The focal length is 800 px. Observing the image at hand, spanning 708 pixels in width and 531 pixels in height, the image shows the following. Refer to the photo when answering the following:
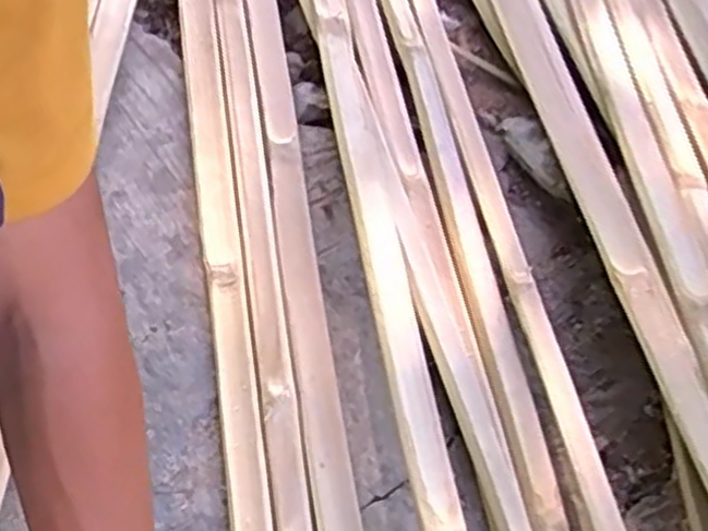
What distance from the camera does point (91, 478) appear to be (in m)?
0.34

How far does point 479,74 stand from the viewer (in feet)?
2.63

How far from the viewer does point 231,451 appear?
1.818ft

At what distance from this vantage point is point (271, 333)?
60.0 cm

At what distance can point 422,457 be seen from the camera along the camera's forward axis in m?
0.53

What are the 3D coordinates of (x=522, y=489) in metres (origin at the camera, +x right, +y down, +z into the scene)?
(0.115, 0.156, 0.563)

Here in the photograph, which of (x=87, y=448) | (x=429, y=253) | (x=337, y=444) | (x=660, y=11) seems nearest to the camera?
(x=87, y=448)

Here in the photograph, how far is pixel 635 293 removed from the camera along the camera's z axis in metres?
0.62

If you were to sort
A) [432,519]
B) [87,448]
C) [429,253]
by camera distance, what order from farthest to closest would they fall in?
[429,253] → [432,519] → [87,448]

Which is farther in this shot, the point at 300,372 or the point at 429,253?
the point at 429,253

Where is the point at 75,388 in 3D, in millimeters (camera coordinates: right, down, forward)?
(-118, 52, 322)

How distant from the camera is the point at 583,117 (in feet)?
2.47

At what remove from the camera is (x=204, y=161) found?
2.215ft

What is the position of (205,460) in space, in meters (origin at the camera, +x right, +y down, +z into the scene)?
(-0.106, 0.140, 0.553)

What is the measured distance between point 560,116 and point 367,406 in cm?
32.2

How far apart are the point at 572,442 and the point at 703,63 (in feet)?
1.36

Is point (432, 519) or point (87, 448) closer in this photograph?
point (87, 448)

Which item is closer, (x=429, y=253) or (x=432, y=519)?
(x=432, y=519)

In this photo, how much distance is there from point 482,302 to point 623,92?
261 mm

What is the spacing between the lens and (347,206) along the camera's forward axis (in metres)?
0.67

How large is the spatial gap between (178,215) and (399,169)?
0.19 metres

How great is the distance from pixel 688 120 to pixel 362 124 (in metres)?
0.29

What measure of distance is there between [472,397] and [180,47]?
1.336ft
